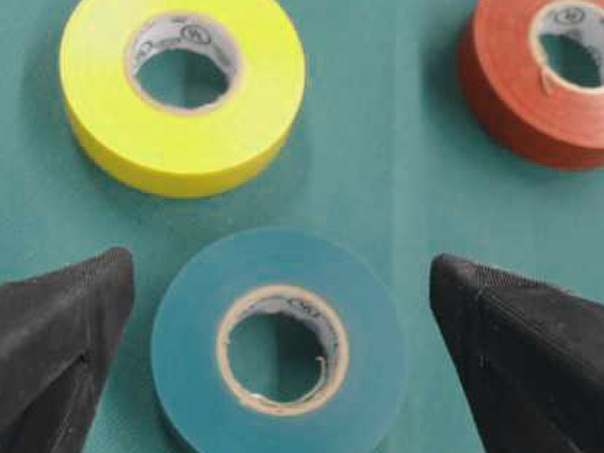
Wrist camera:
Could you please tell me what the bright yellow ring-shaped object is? A roll of yellow tape.
The spot at pixel column 533, row 34 from the yellow roll at column 180, row 74, distance, in cm? Number only. 11.7
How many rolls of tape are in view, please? There are three rolls of tape.
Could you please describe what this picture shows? Rolls of yellow, red and blue tape lie on a teal surface, with dark gripper fingers reaching in from the left and right edges.
What's the spatial distance between the spot at pixel column 456, row 222 and the teal roll at column 276, row 352, in cm? Number only. 7.4
